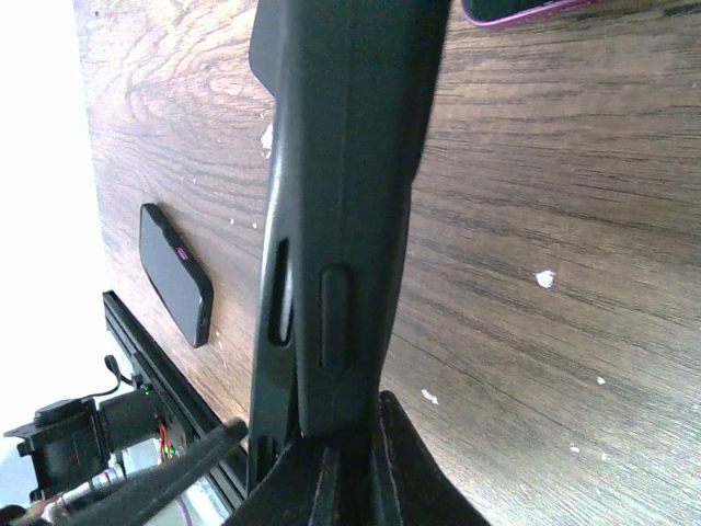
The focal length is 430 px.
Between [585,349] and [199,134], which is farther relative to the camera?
[199,134]

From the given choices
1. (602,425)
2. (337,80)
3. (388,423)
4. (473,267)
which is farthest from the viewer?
(473,267)

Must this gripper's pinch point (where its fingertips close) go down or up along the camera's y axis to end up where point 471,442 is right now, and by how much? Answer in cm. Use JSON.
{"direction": "down", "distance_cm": 3.9}

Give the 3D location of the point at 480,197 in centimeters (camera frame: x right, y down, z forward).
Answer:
(4.7, -2.3, 15.3)

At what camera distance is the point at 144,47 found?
385 mm

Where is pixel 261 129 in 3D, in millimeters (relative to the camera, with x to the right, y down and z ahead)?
(-52, -80, 256)

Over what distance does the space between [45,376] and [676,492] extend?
87.2cm

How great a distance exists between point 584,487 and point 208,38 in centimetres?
32.1

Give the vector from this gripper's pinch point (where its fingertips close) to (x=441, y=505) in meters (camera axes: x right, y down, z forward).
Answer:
(0.011, -0.003, -0.040)

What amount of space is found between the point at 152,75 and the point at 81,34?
27.6 centimetres

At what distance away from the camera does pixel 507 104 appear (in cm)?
13.9

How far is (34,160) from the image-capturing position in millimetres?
628

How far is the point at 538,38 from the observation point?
12.8cm

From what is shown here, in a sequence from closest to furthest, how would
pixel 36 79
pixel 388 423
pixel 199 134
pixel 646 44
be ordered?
1. pixel 388 423
2. pixel 646 44
3. pixel 199 134
4. pixel 36 79

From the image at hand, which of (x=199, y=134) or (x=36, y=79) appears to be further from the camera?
(x=36, y=79)

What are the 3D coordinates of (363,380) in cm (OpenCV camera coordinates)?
(0.2, 1.8, 6.4)

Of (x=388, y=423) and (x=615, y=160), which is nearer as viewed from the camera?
(x=388, y=423)

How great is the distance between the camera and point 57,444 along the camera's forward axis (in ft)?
1.427

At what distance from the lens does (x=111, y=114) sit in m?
0.509

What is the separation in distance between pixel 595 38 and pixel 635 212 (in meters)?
0.049

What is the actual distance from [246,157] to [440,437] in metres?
0.200

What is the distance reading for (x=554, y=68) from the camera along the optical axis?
0.126m

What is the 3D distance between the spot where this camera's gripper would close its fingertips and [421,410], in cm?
10.7

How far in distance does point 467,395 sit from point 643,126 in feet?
0.366

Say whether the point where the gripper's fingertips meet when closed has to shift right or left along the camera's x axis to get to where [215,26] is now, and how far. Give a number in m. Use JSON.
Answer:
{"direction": "left", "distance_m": 0.089}

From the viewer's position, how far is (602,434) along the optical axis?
0.436 feet

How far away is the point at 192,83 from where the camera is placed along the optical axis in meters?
0.320
